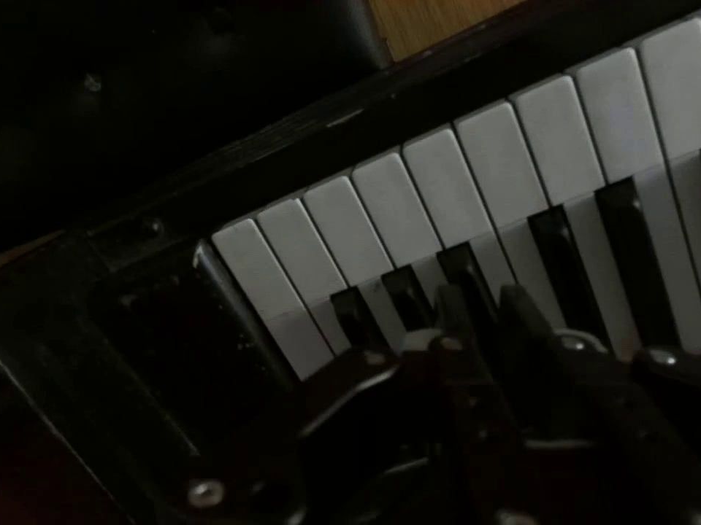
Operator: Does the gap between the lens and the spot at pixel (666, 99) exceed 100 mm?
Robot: Yes.
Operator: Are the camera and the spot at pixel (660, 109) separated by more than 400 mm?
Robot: No.
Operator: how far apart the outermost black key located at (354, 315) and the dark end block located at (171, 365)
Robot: Approximately 93 mm.
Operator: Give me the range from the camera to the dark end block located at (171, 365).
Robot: Approximately 262 mm.
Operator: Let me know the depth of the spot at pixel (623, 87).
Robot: Approximately 197 mm.
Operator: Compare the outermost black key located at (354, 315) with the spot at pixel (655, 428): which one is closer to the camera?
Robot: The spot at pixel (655, 428).
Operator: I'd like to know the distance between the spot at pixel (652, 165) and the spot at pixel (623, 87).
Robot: Approximately 34 mm.
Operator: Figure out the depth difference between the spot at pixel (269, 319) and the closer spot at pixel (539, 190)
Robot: Approximately 40 mm.
